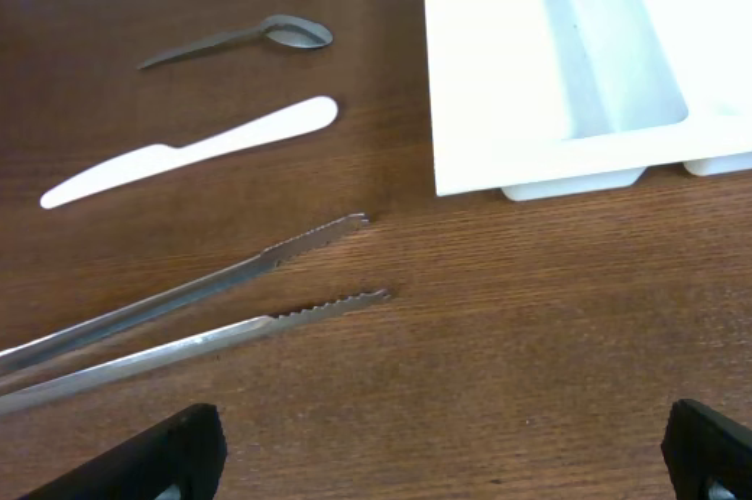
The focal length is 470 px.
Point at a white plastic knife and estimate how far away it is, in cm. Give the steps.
Position in the image: (308, 116)
Opposite edges: (46, 192), (338, 107)
Apparent size = √((338 - 46)² + (192 - 107)²) = 304 px
True size ≈ 17.4 cm
Depth = focal length · true size / apparent size = 470 · 17.4 / 304 = 26.9 cm
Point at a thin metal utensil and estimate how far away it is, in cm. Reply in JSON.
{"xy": [261, 325], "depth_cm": 20.3}
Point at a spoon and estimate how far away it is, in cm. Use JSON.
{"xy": [298, 33], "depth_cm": 28.8}
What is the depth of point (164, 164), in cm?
25.9
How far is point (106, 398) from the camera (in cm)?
20.1
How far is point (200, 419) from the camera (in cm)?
8.8
